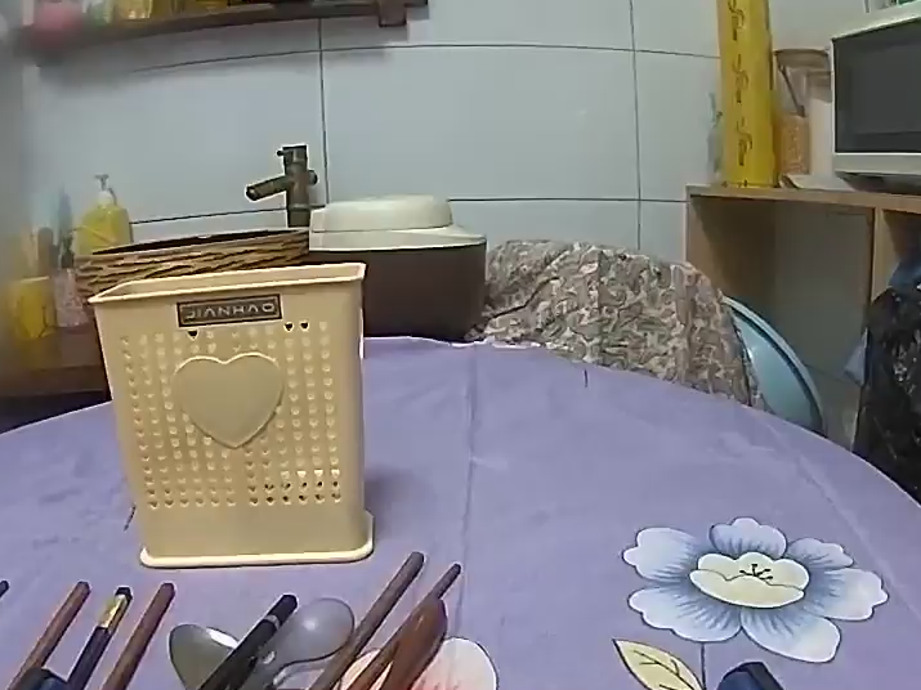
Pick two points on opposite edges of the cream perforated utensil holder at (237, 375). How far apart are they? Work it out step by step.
Real size ≈ 13.1 cm
Edge pixels: (116, 420), (361, 411)
Size in pixels = √((361 - 116)² + (420 - 411)²) = 245 px
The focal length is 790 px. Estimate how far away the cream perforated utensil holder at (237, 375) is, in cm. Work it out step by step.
Depth = focal length · real size / size in pixels = 790 · 13.1 / 245 = 42.2 cm
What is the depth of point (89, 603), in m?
0.393
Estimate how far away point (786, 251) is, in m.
1.372
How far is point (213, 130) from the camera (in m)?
1.368
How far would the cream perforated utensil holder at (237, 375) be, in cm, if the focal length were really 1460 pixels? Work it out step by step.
Depth = focal length · real size / size in pixels = 1460 · 13.1 / 245 = 78.1 cm
